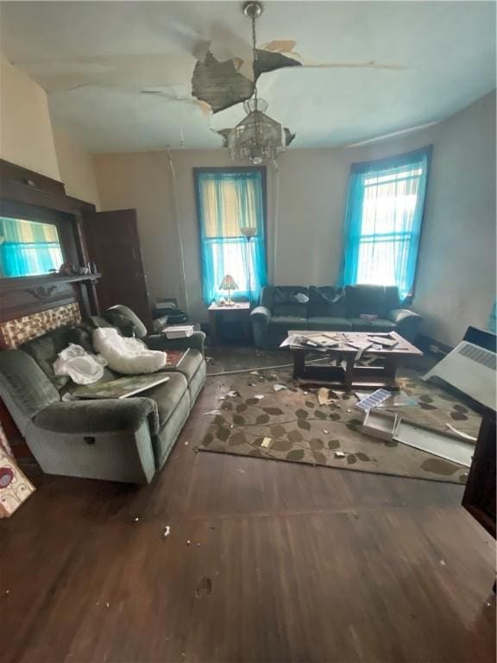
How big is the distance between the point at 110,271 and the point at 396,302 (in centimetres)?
405

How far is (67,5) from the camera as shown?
5.07ft

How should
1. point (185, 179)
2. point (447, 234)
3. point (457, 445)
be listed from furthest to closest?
point (185, 179)
point (447, 234)
point (457, 445)

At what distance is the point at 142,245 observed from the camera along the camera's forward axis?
166 inches

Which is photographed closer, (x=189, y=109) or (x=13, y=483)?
(x=13, y=483)

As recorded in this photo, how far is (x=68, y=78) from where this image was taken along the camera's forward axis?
7.22 feet

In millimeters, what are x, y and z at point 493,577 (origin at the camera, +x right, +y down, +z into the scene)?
(1072, 1075, 1173)

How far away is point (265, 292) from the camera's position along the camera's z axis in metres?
4.13

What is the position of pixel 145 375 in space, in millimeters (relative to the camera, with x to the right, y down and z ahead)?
(-841, 362, 2184)

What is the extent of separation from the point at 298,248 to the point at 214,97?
233 centimetres

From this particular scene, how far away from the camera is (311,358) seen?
135 inches

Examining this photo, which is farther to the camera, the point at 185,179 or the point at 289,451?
the point at 185,179

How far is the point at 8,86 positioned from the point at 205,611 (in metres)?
3.49

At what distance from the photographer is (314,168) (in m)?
4.06

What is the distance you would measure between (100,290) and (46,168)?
165cm

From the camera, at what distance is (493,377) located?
2.36 metres

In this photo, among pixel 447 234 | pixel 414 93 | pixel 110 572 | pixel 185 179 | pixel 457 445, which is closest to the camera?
pixel 110 572

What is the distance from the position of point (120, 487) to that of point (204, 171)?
405 centimetres

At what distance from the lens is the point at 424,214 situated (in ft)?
11.6

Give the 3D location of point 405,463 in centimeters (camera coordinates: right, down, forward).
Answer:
(104, 88, 178)

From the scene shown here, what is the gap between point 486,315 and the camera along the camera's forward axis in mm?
2803

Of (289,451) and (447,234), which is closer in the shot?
(289,451)

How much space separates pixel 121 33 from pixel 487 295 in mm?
3820
